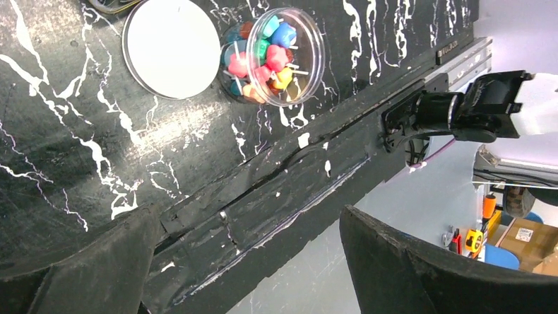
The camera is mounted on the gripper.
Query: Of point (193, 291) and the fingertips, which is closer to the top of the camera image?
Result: the fingertips
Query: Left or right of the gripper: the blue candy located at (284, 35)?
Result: right
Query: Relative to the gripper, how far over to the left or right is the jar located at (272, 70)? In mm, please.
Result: right: 20 mm
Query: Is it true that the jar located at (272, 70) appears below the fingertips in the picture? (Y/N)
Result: N
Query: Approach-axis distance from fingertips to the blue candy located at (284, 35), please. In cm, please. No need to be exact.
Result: 19 cm
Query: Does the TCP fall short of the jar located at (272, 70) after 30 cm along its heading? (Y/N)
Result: N
